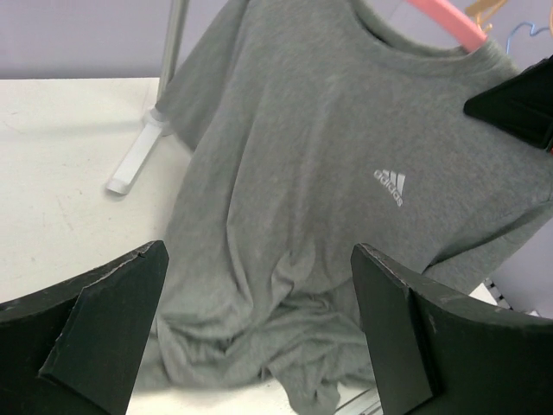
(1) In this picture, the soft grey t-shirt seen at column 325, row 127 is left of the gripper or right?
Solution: right
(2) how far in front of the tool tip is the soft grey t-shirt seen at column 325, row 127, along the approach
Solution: 23.8 centimeters
